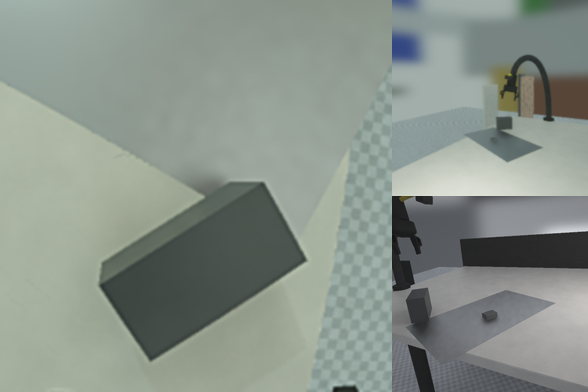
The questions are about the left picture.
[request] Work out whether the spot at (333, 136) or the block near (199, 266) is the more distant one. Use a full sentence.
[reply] Of the spot at (333, 136) and the block near (199, 266), the more remote from the camera is the spot at (333, 136).
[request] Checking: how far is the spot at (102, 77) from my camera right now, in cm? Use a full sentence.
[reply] The distance between the lens and the spot at (102, 77) is 34.7 centimetres.
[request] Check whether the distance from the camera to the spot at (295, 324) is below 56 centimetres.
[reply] yes
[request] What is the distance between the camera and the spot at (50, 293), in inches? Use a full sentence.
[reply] From the lens, the spot at (50, 293) is about 13.6 inches away.
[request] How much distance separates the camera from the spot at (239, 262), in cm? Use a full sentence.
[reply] The camera sees the spot at (239, 262) at a depth of 28.3 centimetres.
